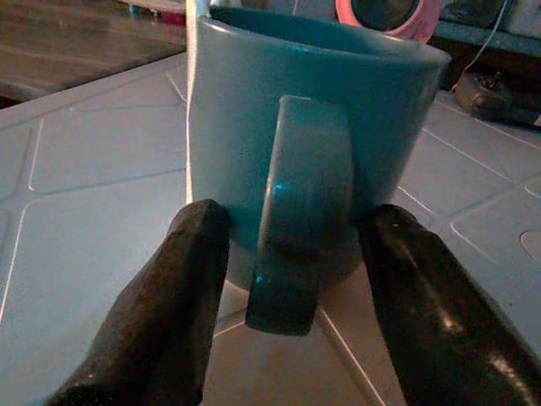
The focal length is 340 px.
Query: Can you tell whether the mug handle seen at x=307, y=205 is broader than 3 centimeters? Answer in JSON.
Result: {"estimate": false}
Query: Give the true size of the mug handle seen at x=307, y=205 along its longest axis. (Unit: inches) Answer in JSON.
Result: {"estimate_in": 2.1}
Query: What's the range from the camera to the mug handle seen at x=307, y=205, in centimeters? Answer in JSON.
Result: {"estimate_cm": 6.6}
